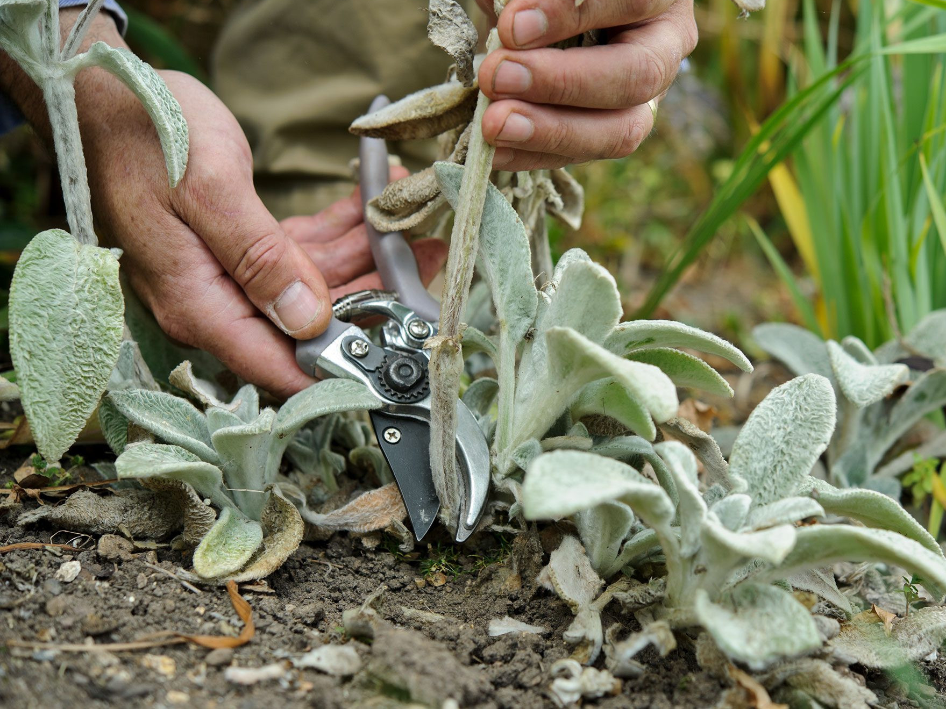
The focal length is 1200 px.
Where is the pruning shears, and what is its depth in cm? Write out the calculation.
Location: (398, 366)
Edge pixels: (375, 99), (461, 541)
Size in the image = √((461 - 375)² + (541 - 99)²) = 450 px
True size ≈ 19.9 cm
Depth = focal length × true size / size in the image = 1200 × 19.9 / 450 = 53.1 cm
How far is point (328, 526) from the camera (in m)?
0.522
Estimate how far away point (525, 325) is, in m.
0.494
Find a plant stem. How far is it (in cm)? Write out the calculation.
Location: (455, 310)
Edge pixels: (442, 517), (495, 29)
Size in the image = √((495 - 442)² + (517 - 29)²) = 491 px
True size ≈ 19.1 cm
Depth = focal length × true size / size in the image = 1200 × 19.1 / 491 = 46.7 cm
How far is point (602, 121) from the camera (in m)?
0.514
